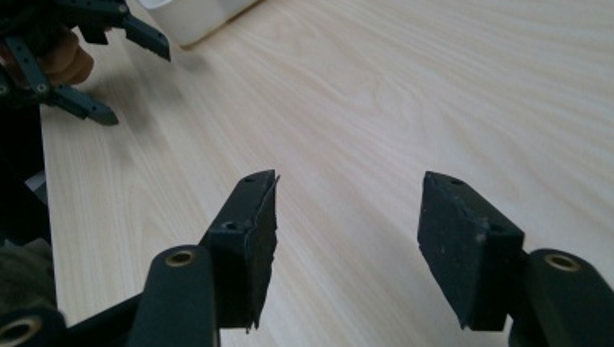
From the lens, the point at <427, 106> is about 0.21 m away.
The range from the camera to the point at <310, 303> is 0.17 m.
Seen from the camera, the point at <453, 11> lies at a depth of 0.26 m.
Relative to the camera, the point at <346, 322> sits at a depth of 0.16 m.
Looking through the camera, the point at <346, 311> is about 0.16 m away.
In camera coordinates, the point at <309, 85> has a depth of 0.26 m.
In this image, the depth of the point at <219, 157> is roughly 0.25 m.
